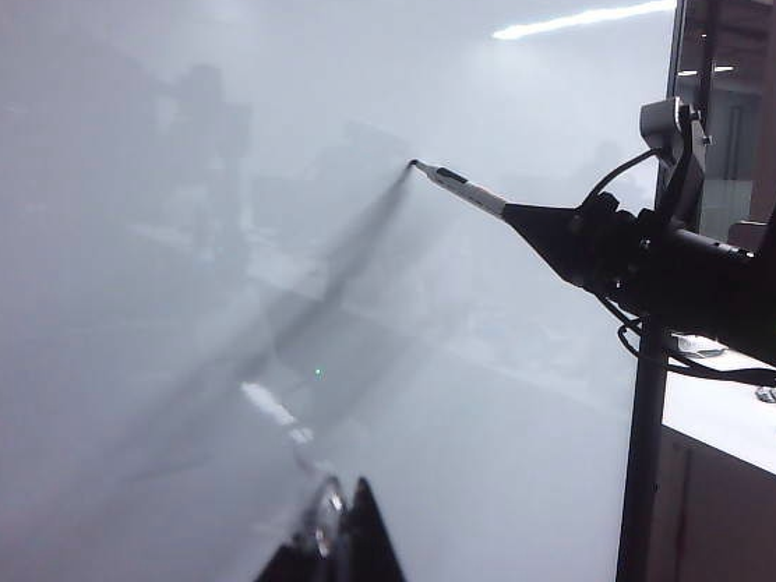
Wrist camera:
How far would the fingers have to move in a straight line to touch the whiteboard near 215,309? 36.6 centimetres.
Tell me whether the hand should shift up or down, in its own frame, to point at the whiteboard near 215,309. Down.
